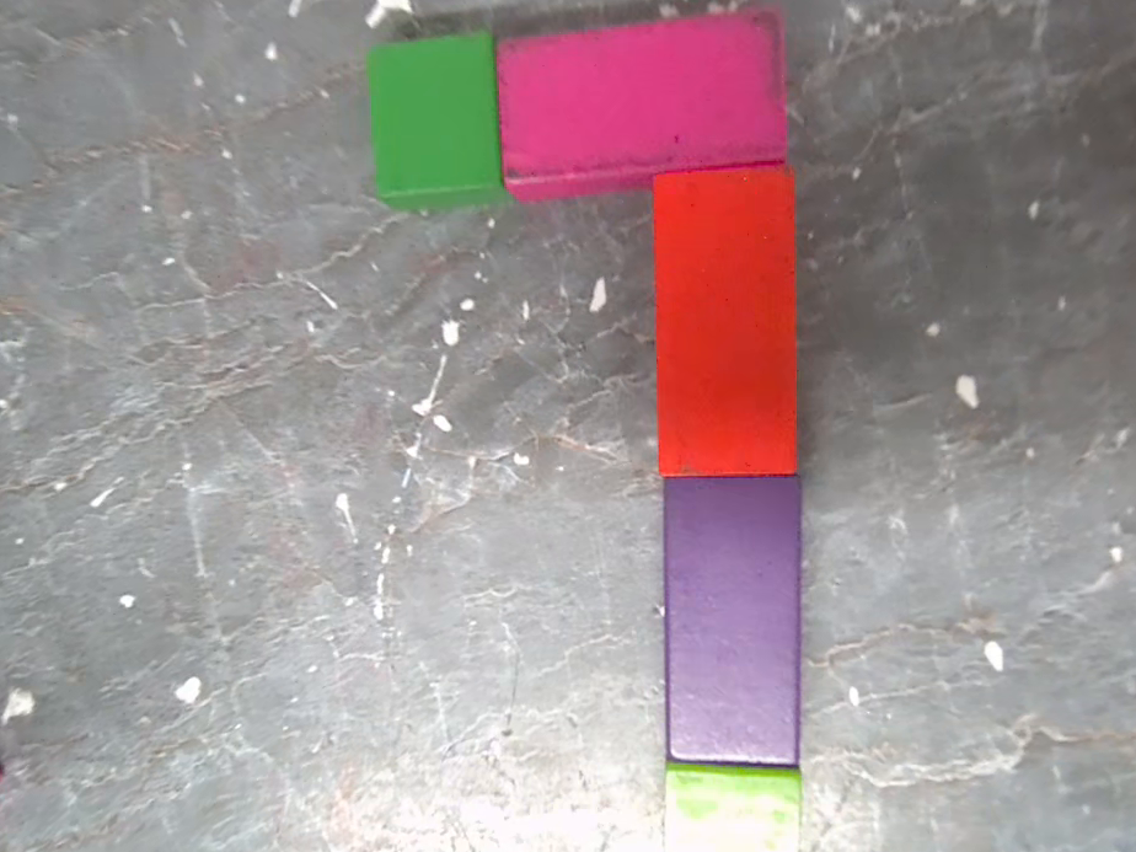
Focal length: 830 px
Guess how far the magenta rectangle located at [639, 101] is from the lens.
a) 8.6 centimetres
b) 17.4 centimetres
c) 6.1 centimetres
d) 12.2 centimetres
b) 17.4 centimetres
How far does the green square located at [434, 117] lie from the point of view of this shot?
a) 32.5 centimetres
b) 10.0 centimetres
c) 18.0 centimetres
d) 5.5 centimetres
c) 18.0 centimetres
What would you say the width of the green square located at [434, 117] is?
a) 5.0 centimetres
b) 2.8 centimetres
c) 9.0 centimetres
b) 2.8 centimetres
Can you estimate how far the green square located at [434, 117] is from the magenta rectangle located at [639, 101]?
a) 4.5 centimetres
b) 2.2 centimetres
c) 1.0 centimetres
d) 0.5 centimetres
a) 4.5 centimetres
